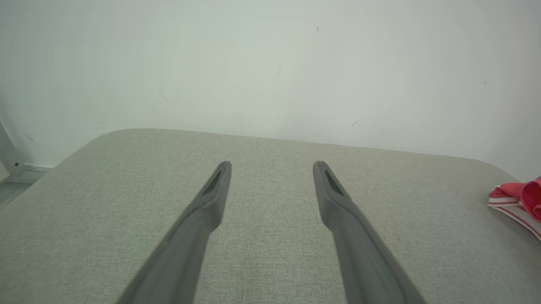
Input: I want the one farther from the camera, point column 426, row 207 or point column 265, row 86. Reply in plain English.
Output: Point column 265, row 86 is deeper.
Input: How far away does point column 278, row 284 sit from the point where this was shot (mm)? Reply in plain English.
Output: It's 202mm away.
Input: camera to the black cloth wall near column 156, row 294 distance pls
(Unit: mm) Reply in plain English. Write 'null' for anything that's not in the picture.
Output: null
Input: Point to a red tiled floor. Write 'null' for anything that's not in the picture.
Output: null
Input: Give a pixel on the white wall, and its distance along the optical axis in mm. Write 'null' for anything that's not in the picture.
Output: column 271, row 63, 551mm
